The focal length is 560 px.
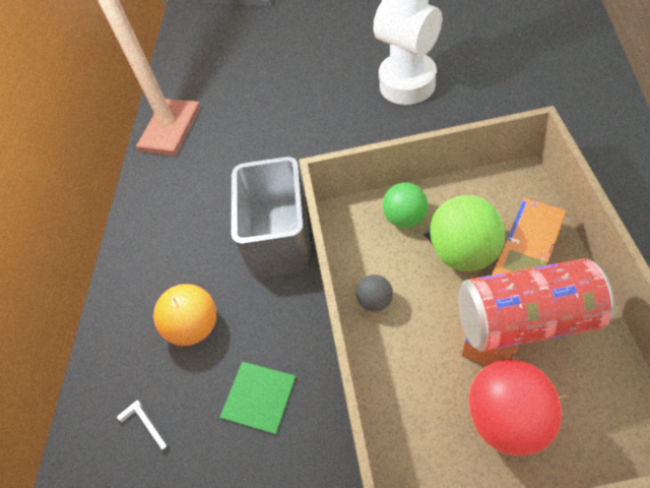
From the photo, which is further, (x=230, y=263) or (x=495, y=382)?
(x=230, y=263)

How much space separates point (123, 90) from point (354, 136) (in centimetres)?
73.1

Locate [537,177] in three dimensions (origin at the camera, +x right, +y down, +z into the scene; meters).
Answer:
(0.259, -0.081, 0.679)

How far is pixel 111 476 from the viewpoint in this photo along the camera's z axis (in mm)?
546

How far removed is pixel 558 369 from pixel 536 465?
0.096 metres

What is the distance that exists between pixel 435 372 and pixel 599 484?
0.557ft

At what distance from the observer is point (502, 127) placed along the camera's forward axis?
25.44 inches

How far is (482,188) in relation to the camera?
0.679 m

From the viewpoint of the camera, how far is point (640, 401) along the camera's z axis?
0.523m

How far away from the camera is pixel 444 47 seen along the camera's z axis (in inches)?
32.86

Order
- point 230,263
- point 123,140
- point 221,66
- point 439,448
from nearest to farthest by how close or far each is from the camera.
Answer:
point 439,448 → point 230,263 → point 221,66 → point 123,140

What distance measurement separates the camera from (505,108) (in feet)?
2.467

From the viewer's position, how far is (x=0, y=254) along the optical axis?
821 mm

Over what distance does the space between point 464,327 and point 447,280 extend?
0.307 ft

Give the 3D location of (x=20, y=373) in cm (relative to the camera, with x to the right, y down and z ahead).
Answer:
(-46.5, 19.8, 85.1)

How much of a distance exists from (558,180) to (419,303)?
0.737 ft

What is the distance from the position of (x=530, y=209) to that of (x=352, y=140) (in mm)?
257

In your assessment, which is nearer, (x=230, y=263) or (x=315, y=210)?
(x=315, y=210)

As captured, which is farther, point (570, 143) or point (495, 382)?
point (570, 143)

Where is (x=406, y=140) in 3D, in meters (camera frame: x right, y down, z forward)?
(0.094, -0.118, 0.640)

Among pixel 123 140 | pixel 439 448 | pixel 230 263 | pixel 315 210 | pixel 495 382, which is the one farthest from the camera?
pixel 123 140

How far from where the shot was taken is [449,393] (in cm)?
54.8

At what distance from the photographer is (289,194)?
2.296 ft
